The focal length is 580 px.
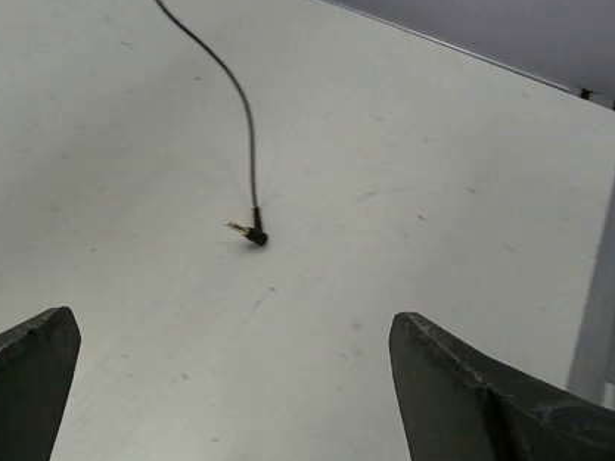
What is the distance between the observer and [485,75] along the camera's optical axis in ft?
1.69

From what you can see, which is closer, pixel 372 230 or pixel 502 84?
pixel 372 230

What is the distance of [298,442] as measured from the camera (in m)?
0.25

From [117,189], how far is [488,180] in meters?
0.25

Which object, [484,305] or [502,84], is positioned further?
[502,84]

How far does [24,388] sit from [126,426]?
14.0cm

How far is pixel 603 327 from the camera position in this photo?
0.36 m

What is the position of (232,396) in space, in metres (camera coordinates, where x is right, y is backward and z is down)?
(-0.035, -0.261, 0.077)

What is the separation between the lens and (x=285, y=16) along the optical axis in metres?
0.53

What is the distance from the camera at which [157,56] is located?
44.8 cm

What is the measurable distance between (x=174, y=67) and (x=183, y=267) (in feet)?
0.66

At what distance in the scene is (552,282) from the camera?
1.162ft

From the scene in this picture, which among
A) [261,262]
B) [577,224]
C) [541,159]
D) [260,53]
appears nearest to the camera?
[261,262]

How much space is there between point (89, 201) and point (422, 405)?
261 mm

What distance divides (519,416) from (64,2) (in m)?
0.51

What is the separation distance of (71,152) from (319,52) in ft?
0.76

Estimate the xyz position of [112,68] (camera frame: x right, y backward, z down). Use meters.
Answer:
(-0.146, -0.426, -0.121)

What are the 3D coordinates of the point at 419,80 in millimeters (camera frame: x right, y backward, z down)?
(90, -490, -122)

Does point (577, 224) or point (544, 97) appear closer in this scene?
point (577, 224)

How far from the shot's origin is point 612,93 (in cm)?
57.0

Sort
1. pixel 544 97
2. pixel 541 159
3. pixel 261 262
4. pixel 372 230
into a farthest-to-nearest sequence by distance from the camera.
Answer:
pixel 544 97 → pixel 541 159 → pixel 372 230 → pixel 261 262

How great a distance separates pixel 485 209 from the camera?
15.37 inches

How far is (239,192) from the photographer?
0.36 metres
